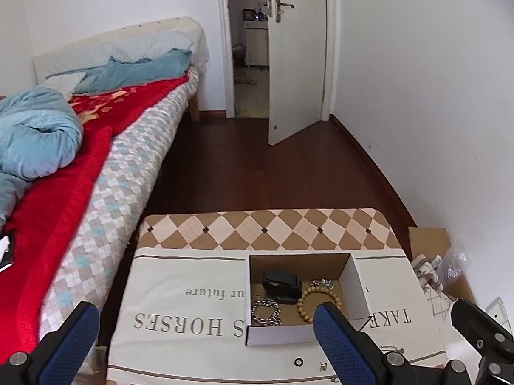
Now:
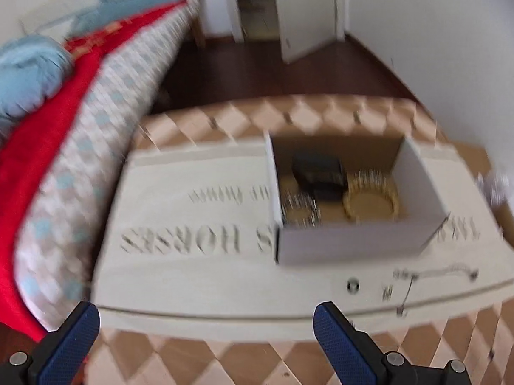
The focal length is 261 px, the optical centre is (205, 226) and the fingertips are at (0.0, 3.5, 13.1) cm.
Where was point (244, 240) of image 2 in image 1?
[225, 328]
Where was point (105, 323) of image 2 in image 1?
[121, 379]
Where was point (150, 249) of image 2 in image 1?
[156, 329]
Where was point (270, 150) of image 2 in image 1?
[248, 268]
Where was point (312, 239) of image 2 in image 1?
[271, 332]
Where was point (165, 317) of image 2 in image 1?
[166, 377]
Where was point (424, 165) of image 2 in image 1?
[360, 279]
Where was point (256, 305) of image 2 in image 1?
[230, 372]
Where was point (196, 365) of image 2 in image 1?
out of view
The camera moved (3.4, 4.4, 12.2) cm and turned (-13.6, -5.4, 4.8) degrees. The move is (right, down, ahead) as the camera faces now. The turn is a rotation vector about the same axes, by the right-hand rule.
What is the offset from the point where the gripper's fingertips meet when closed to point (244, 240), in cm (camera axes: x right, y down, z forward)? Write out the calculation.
In image 1: (225, 328)
Lens distortion: too large to triangulate
Estimated depth ~ 28.2 cm
Right of the camera = (x - centre x) * depth / focal length = (244 - 205) * 28.2 / 261 = 4.2 cm
Down from the camera = (y - centre y) * depth / focal length = (240 - 226) * 28.2 / 261 = 1.5 cm
From the fingertips = (right, down, depth) - fingertips = (4.2, 1.5, 28.2) - (0.0, 3.5, 13.1) = (4.2, -2.0, 15.1) cm
Between the fingers? no
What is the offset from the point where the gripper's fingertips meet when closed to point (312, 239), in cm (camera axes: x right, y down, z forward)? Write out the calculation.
In image 1: (271, 332)
Lens distortion: too large to triangulate
Estimated depth ~ 21.1 cm
Right of the camera ~ 9.2 cm
Down from the camera ~ 1.0 cm
From the fingertips = (right, down, depth) - fingertips = (9.2, 1.0, 21.1) - (0.0, 3.5, 13.1) = (9.2, -2.5, 8.0) cm
Between the fingers? no
